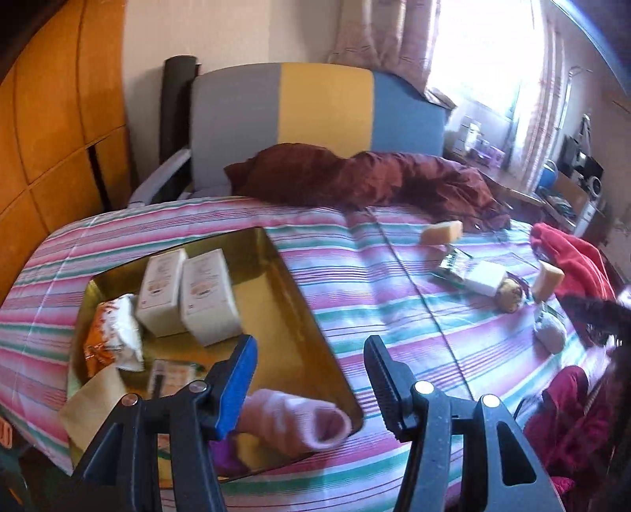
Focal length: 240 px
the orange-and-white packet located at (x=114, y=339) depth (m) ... 0.180
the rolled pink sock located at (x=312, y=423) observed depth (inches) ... 5.7
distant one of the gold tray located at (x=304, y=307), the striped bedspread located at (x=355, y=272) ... striped bedspread
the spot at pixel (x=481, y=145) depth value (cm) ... 105.0
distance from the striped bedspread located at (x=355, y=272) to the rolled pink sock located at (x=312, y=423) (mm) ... 233
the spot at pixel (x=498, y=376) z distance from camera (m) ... 0.222
